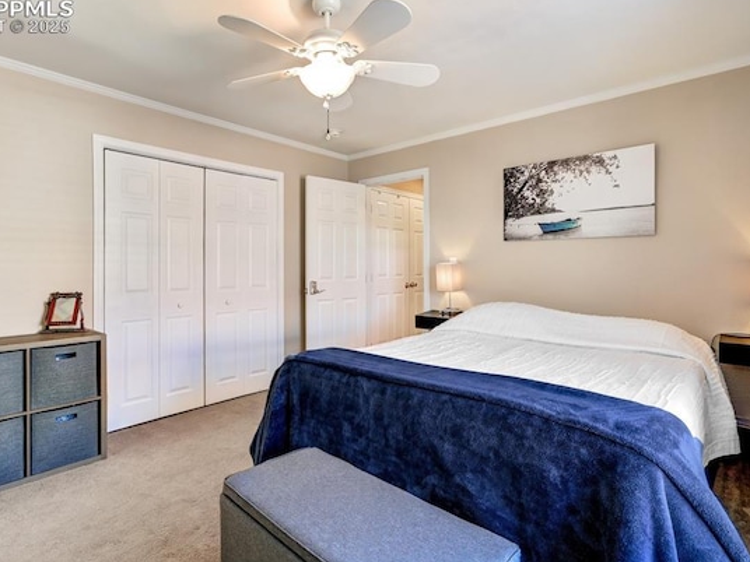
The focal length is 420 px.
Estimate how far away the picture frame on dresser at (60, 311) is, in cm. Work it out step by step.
Edges: (42, 320), (84, 320)
True size ≈ 27.5 cm
Size in the image = 84 - 42 = 42 px
Depth = focal length * true size / size in the image = 420 * 27.5 / 42 = 275.0 cm
